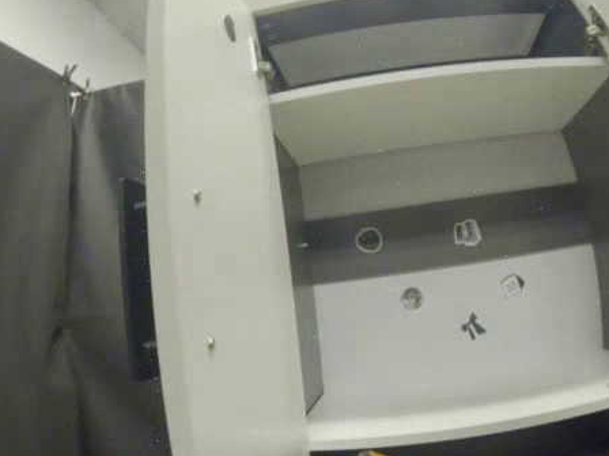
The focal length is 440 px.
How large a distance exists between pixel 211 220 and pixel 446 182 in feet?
1.746

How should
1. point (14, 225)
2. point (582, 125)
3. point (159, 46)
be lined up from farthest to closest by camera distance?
point (14, 225), point (582, 125), point (159, 46)

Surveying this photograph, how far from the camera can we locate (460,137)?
28.55 inches

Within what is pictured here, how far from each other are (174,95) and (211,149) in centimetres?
6.5

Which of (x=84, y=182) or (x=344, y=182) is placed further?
(x=84, y=182)

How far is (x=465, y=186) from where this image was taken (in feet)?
2.379

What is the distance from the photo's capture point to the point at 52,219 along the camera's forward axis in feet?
3.463

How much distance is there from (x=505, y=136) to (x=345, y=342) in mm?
508

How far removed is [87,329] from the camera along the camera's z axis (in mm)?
1052

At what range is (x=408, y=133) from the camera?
0.705 m

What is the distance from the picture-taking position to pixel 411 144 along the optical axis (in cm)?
74.4

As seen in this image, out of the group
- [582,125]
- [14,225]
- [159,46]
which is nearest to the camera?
[159,46]

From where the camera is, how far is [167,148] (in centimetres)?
26.6

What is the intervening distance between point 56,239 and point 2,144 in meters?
0.339

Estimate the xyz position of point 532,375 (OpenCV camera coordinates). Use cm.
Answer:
(40.7, 27.9, 64.5)

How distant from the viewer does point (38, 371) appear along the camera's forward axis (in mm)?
861

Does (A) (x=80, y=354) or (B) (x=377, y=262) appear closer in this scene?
(B) (x=377, y=262)

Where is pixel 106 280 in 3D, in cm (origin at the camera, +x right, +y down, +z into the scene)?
(-55.5, 16.7, 112.6)

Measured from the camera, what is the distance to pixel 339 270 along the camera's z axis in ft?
2.441

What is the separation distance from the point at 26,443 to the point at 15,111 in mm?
999

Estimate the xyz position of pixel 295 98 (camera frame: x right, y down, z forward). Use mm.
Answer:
(-8, -203, 577)

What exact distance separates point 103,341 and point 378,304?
0.778 m

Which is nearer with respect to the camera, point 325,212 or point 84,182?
point 325,212
